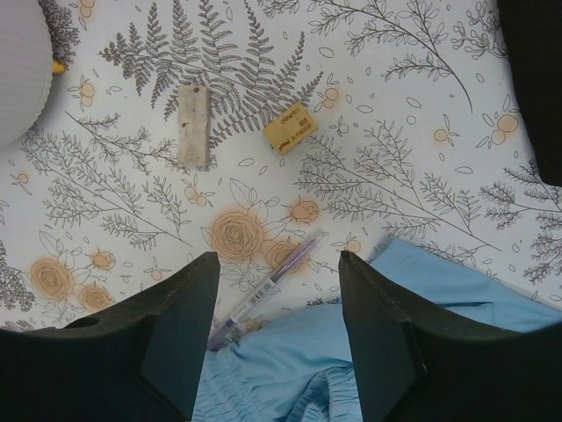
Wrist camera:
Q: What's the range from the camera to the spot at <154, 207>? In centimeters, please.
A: Approximately 26.8 centimeters.
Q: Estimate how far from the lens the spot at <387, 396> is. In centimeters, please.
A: That's 8.2 centimeters.
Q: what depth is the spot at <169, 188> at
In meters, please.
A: That's 0.263 meters.
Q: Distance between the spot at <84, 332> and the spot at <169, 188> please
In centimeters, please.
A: Estimated: 21.2 centimeters.
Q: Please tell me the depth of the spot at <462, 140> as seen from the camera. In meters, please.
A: It's roughly 0.230 meters from the lens.
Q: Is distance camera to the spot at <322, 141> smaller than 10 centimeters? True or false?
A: false
